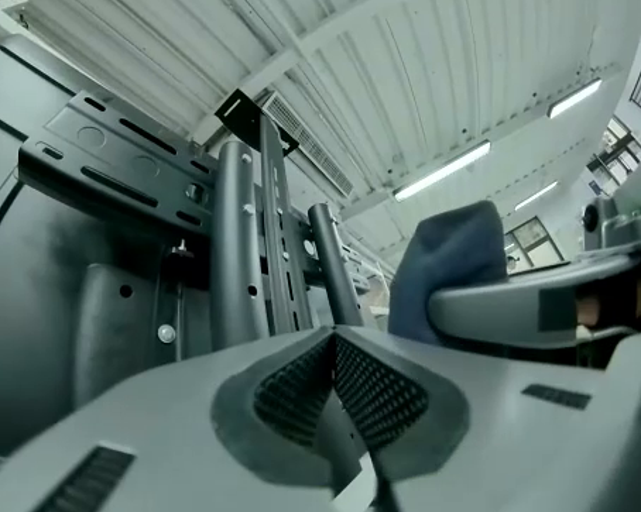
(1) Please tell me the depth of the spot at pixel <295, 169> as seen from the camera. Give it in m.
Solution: 1.712
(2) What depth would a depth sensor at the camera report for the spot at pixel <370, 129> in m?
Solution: 1.772
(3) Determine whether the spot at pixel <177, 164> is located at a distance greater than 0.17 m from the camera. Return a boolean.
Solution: true
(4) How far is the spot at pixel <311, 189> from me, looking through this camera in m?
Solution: 1.975
